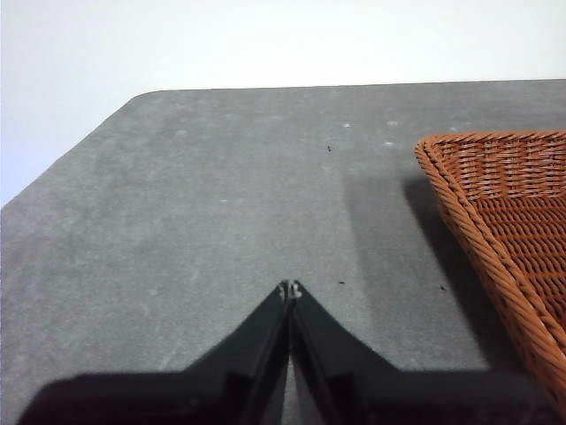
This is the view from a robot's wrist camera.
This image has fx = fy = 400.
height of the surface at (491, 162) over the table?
It's 40mm up.

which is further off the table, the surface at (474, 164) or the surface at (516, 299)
It's the surface at (516, 299).

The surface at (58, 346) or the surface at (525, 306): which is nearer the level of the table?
The surface at (58, 346) is lower.

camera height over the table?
The camera is at 213mm.

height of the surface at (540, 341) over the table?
Its height is 63mm.

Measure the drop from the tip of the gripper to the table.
I'd estimate 118mm.

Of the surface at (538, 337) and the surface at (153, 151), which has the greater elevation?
It's the surface at (538, 337).

